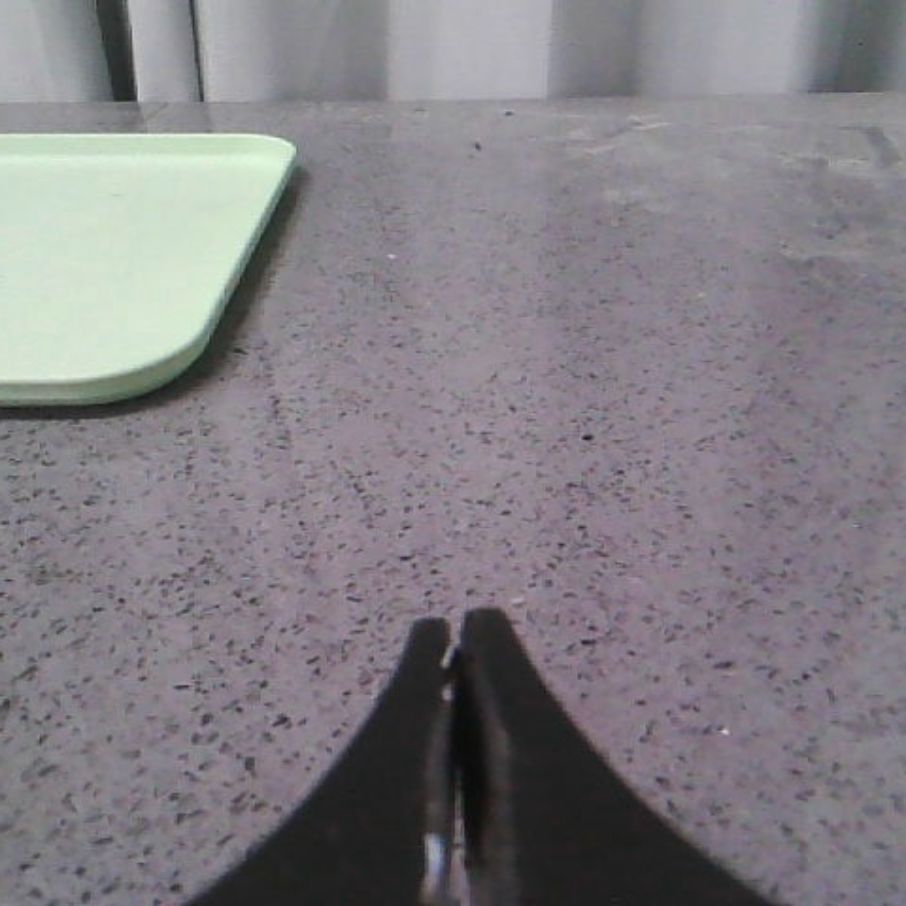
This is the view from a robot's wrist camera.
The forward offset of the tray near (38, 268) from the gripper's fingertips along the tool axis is 27 cm.
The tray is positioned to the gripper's left.
